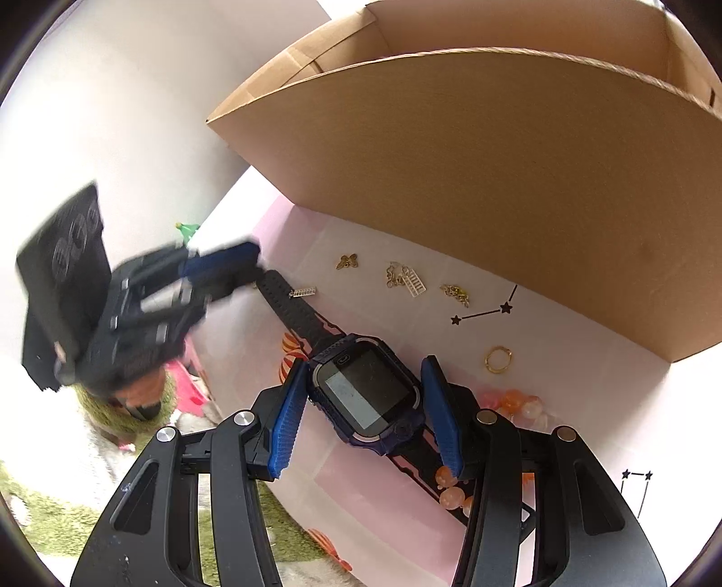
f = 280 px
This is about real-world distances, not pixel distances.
Q: What's the straight distance from the point at [178, 337] over to the point at [393, 414]?
A: 120 mm
Q: Depth of the point at [382, 142] from the viewer?
A: 87 mm
Q: How far is it from the point at [558, 171] over to the point at [324, 367]?
A: 111 mm
Q: Report the depth value at the point at [411, 527].
A: 92 mm
Q: What's the distance between the point at [411, 527] and the point at [217, 118]?
A: 251 mm
Q: Looking at this photo, what's the depth of the point at [558, 171]?
A: 53 mm
